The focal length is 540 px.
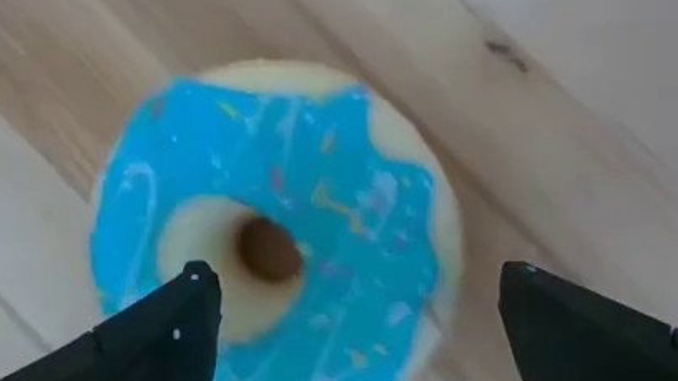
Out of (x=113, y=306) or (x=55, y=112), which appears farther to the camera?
(x=55, y=112)

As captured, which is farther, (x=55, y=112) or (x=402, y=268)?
(x=55, y=112)

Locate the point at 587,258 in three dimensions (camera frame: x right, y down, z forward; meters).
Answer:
(0.056, 0.015, 0.125)

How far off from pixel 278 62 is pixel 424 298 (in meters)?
0.064

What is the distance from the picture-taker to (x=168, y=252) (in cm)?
11.0

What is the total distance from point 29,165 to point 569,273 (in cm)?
14.2

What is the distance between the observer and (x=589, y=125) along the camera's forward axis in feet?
0.393

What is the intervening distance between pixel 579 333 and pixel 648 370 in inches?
0.55

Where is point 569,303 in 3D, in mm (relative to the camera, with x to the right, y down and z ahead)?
(36, 18, 86)

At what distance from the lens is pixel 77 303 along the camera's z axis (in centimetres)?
14.9

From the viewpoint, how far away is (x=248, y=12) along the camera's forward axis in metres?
0.127

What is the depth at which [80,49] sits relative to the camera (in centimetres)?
13.5

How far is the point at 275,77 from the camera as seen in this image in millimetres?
107

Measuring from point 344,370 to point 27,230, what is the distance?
0.101 m

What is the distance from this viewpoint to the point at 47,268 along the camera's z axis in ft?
0.488

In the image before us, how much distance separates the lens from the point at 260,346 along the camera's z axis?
0.365ft

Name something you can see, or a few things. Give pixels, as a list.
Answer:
- blue-iced toy ring donut (271, 243)
